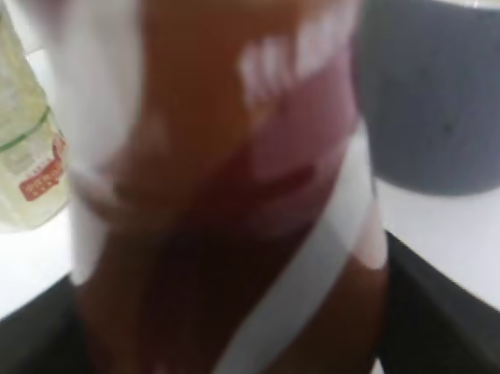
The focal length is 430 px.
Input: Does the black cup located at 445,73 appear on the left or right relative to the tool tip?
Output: Right
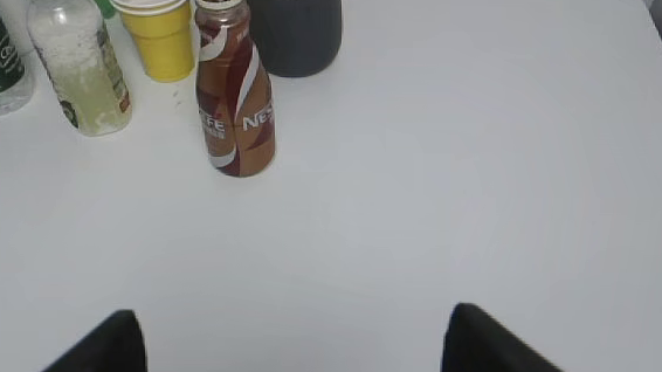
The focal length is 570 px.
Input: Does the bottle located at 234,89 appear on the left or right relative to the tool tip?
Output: Left
